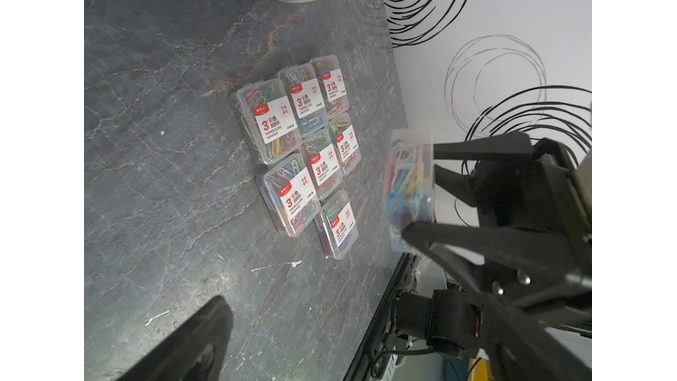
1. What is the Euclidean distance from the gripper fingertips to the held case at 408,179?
7.1 centimetres
